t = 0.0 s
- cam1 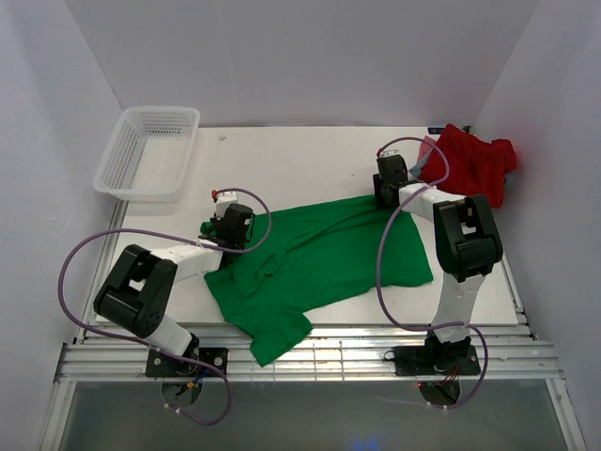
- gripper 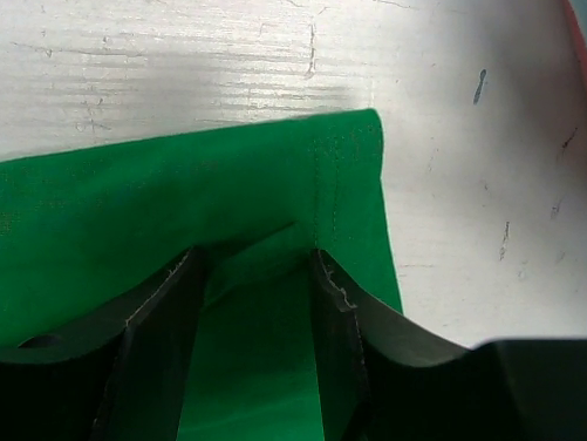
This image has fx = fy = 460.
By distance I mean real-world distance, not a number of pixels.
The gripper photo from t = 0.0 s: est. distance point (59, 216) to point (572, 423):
0.14 metres.
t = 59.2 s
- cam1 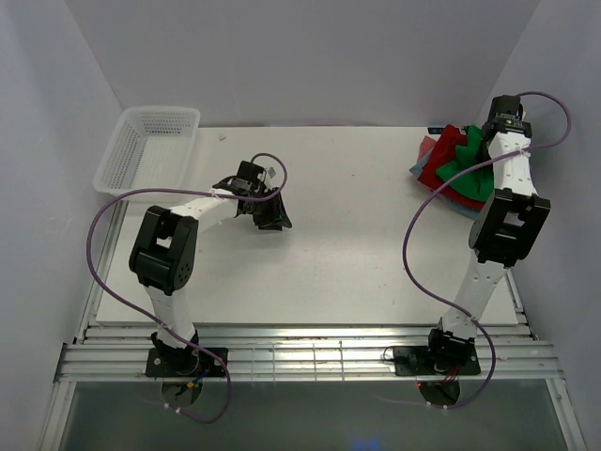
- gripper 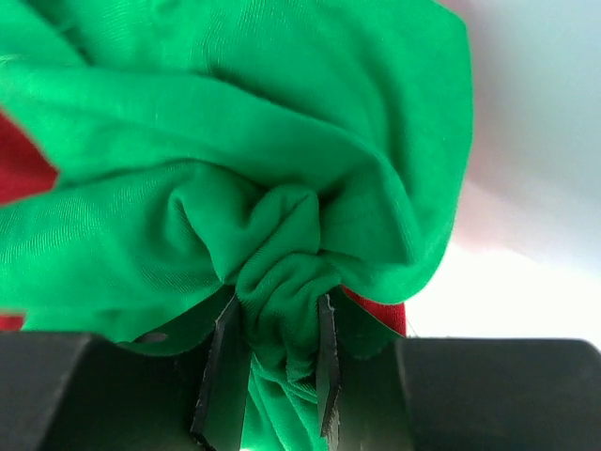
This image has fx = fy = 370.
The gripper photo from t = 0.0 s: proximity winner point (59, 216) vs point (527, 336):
Point (59, 216).
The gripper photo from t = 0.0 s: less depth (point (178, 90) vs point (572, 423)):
Point (572, 423).
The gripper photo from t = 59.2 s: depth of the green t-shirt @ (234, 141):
0.12 metres.
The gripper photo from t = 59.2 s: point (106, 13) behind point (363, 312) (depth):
0.03 metres.
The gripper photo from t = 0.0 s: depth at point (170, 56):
0.14 metres.
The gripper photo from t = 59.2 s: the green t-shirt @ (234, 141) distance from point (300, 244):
0.04 metres.
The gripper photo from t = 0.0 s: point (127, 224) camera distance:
0.14 metres.
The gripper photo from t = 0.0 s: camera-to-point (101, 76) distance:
0.13 metres.
